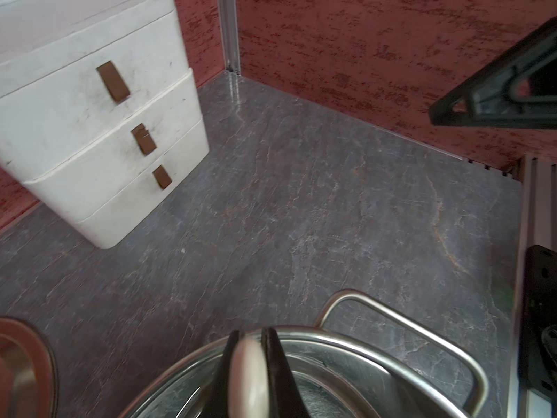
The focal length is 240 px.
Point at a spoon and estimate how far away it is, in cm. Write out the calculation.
Pixel: (247, 369)
Edge pixels: (228, 377), (267, 377)
Apparent size = 267 − 228 = 39 px
True size ≈ 1.1 cm
Depth = focal length × true size / apparent size = 240 × 1.1 / 39 = 6.8 cm
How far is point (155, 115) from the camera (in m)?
0.340
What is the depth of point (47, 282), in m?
0.351
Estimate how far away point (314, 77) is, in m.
0.615
